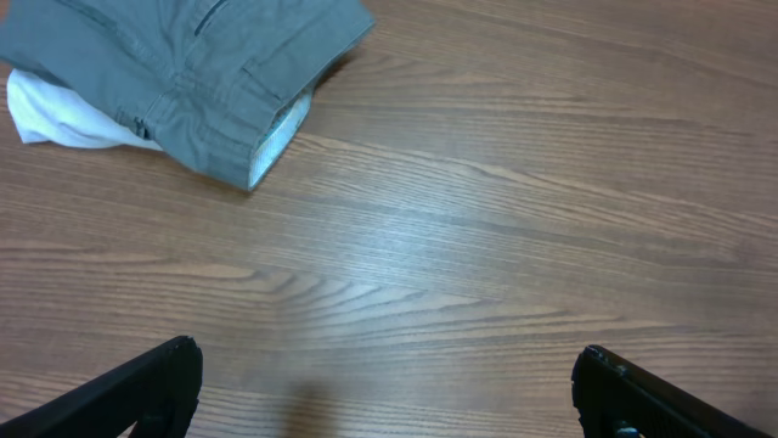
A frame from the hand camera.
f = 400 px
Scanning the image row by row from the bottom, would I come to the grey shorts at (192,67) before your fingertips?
No.
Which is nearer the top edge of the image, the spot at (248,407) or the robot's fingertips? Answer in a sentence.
The robot's fingertips are nearer the top of the image than the spot at (248,407).
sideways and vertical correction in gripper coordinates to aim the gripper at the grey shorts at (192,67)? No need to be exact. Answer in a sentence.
Move 18cm to the left and 4cm up.
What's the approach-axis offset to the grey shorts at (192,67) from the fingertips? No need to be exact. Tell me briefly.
Roughly 31cm.
